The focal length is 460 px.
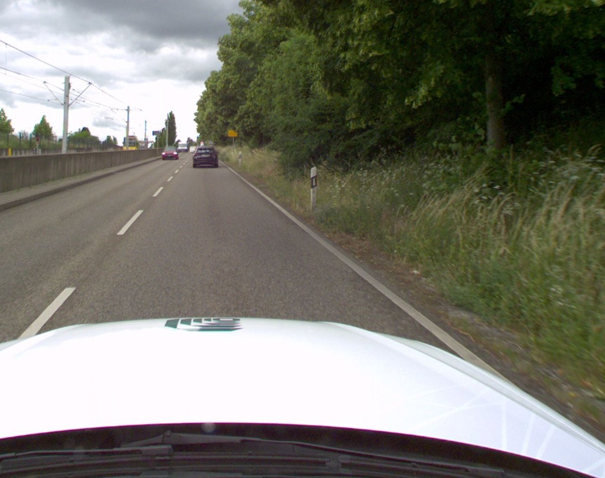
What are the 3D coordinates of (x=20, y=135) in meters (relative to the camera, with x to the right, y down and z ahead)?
(-23.20, -7.96, 33.32)

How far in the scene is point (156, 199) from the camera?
12.6m

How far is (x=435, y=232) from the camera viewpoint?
6254mm

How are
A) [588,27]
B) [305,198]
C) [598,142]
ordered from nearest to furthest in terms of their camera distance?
1. [588,27]
2. [598,142]
3. [305,198]

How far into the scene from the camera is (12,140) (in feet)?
115

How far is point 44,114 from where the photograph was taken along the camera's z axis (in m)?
60.1

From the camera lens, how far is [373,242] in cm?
798

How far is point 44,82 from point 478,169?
3328cm

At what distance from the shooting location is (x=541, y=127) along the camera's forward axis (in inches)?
429

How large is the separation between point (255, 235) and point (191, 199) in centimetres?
522

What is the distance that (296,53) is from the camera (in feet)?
54.6

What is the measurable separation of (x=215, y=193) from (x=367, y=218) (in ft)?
24.6

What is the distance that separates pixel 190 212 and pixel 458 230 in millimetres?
5790

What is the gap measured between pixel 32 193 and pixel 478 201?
37.6 feet

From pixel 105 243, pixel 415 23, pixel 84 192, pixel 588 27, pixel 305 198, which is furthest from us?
pixel 84 192

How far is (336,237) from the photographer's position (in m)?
7.97

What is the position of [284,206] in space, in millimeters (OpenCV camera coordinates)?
(-505, -793, 11775)

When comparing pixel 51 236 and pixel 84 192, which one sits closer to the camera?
pixel 51 236

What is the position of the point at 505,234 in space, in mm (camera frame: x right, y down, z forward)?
(2092, -103, 5681)

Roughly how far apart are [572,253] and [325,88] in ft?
17.3

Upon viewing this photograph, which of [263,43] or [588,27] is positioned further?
[263,43]

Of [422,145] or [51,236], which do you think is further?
[422,145]

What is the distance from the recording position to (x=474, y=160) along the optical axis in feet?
25.2
